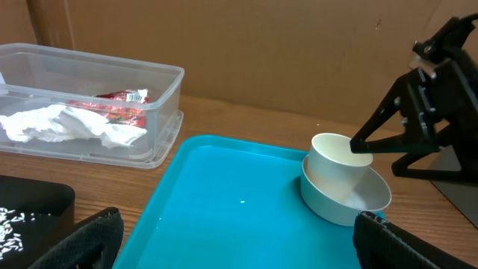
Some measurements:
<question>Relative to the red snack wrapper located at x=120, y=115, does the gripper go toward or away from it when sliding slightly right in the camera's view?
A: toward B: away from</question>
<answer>B</answer>
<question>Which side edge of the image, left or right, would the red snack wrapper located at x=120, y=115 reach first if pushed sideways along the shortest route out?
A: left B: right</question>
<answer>A</answer>
